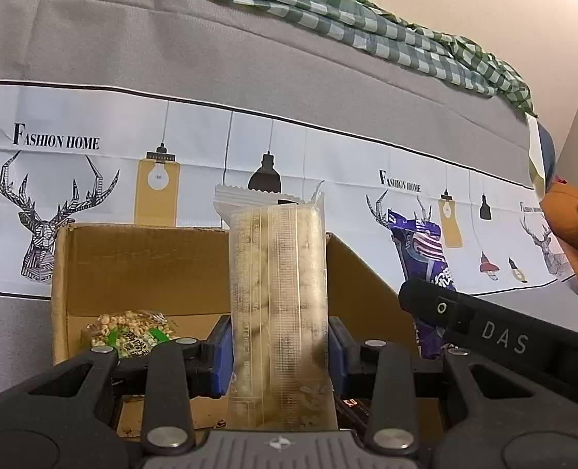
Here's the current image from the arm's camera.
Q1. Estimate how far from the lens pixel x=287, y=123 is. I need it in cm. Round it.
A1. 61 centimetres

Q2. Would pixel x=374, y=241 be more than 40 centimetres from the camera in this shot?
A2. yes

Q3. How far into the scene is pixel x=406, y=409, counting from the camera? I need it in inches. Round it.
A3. 3 inches

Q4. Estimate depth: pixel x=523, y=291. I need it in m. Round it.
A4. 0.81 metres

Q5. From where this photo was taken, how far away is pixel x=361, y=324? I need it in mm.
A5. 382 millimetres

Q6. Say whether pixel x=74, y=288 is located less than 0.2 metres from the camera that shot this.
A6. no

